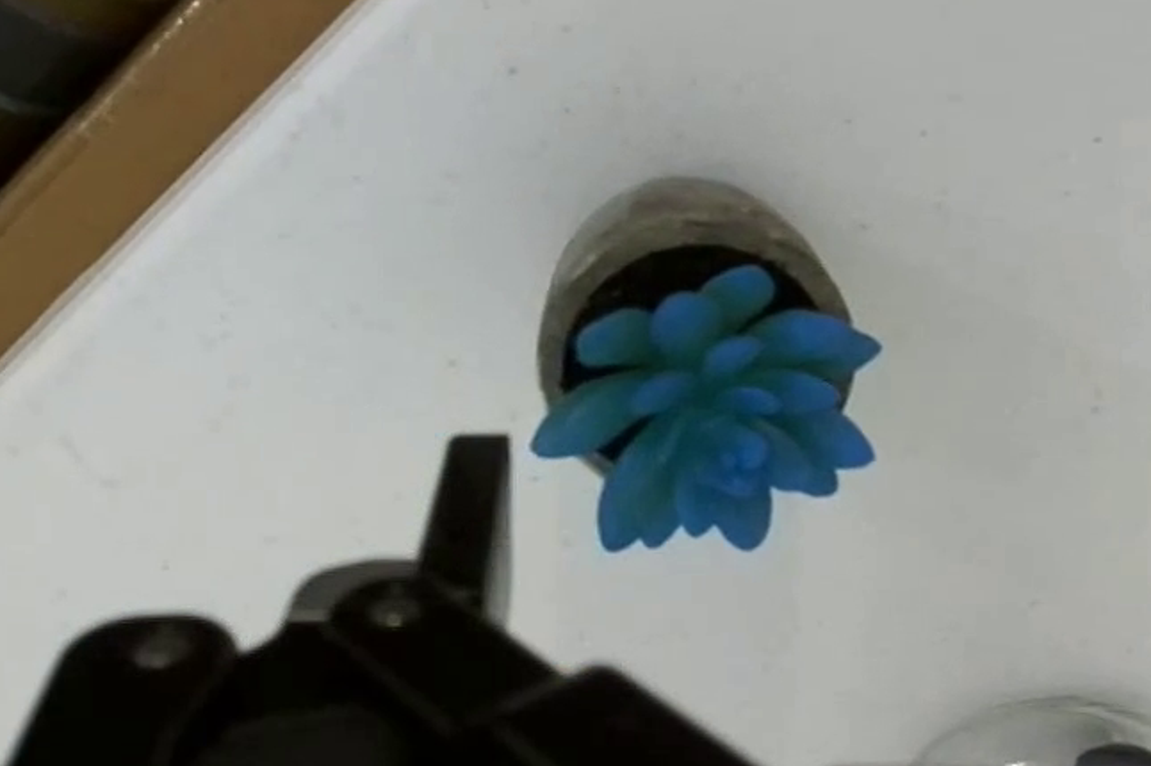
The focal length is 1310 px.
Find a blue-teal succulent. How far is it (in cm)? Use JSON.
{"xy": [717, 392], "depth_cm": 22.9}
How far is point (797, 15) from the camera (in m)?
0.278
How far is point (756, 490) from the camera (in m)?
0.236
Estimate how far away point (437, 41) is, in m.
0.278
